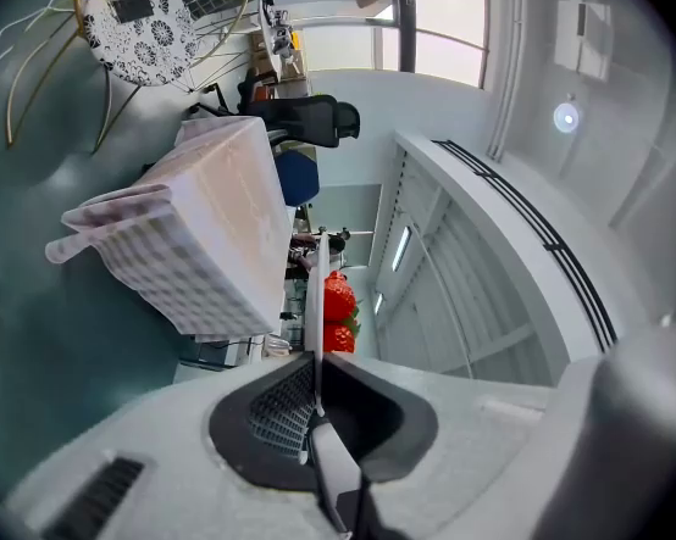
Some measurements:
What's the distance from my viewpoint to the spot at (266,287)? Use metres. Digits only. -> 0.61
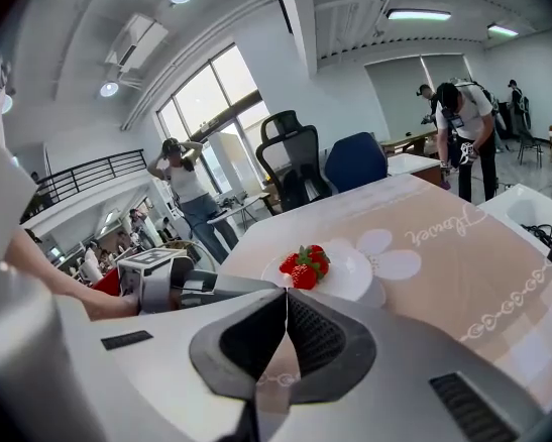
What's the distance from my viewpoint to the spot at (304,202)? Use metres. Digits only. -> 1.18
